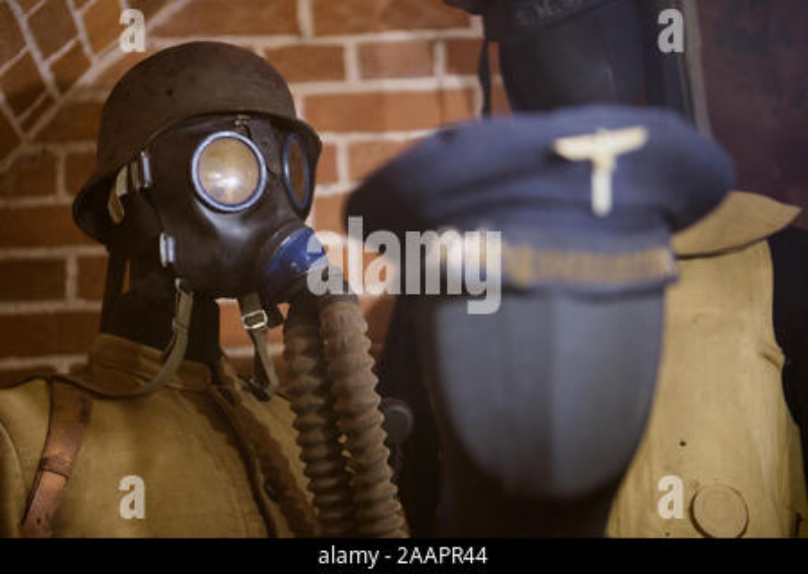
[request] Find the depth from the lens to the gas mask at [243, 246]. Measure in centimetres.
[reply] Close to 122.2 cm.
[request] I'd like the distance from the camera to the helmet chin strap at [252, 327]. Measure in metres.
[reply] Close to 1.256 m.
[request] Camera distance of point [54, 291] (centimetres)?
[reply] About 133.8 cm from the camera.
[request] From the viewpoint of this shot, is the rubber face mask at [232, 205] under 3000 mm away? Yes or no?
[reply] yes
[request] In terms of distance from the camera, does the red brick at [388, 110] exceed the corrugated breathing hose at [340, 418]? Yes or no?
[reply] yes
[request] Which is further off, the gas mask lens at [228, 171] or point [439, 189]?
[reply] The gas mask lens at [228, 171] is farther.
